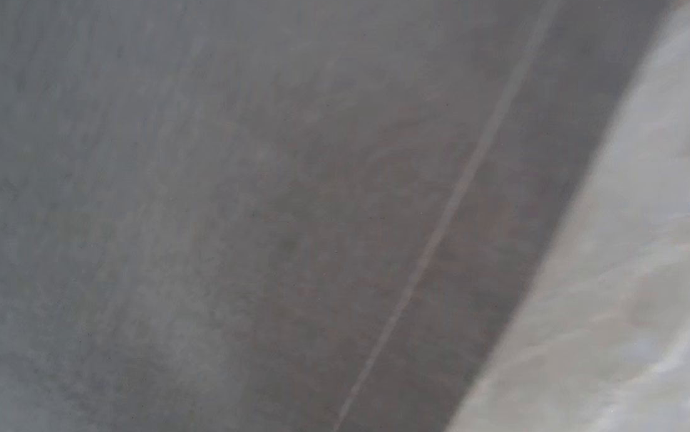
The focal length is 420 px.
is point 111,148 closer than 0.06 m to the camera Nope
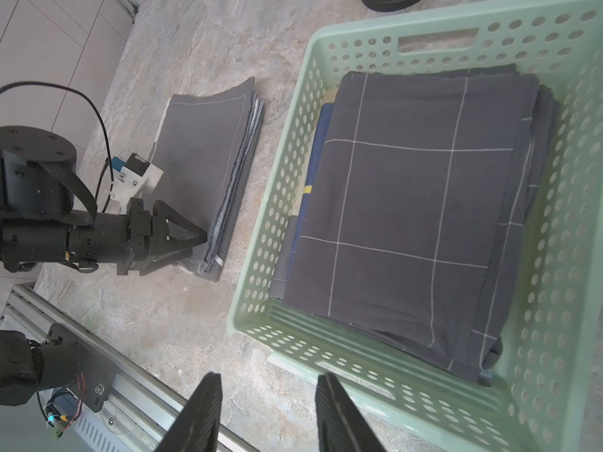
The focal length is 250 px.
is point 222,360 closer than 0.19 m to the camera Nope
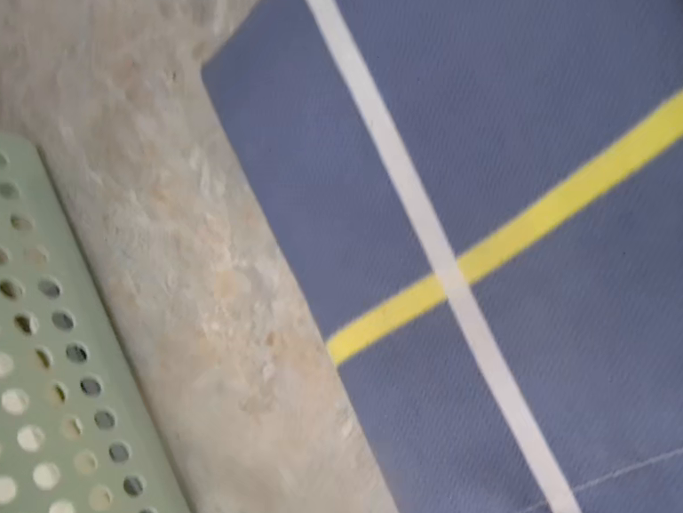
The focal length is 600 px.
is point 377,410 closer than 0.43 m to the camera Yep
